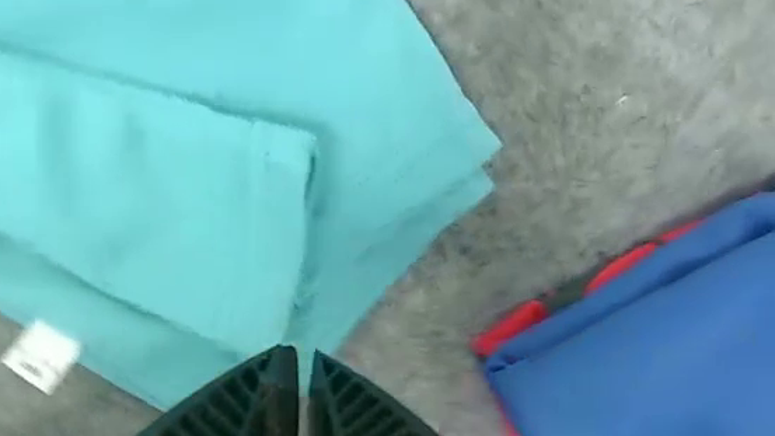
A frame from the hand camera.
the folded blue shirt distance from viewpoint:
21 centimetres
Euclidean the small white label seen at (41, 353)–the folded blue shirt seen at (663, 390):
19 centimetres
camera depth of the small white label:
18 centimetres
